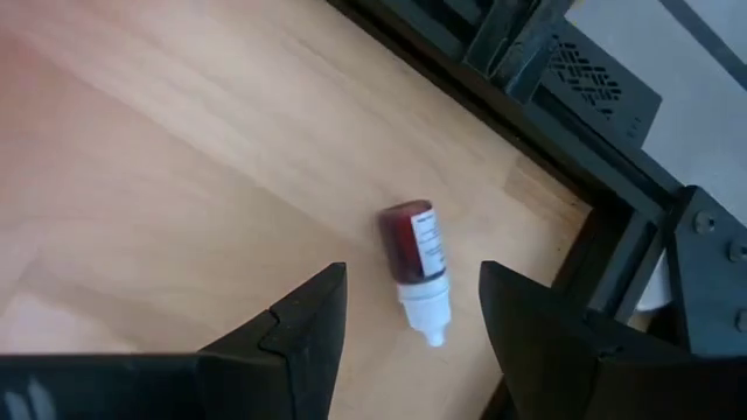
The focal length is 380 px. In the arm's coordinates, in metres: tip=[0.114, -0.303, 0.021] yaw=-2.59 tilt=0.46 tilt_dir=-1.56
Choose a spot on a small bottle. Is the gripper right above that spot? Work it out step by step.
Small bottle: pixel (409, 225)
Where the gripper would land: (400, 271)
Gap right in the picture ~ 0.002 m
Gap up in the picture ~ 0.014 m
Picture right, in the arm's axes = (cos(yaw), sin(yaw)) = (cos(-2.59), sin(-2.59)) = (-0.852, -0.524)
Picture up, in the arm's axes = (-sin(yaw), cos(yaw)) = (0.524, -0.852)
Move = gap right * picture right + gap up * picture up = 0.002 * (-0.852, -0.524) + 0.014 * (0.524, -0.852) = (0.006, -0.013) m
New position = tip + move = (0.114, -0.303) + (0.006, -0.013) = (0.120, -0.316) m
Distance to move = sqrt(0.006**2 + (-0.013)**2) = 0.014 m
Lined up (within 0.02 m)? 0.014 < 0.02, so yes
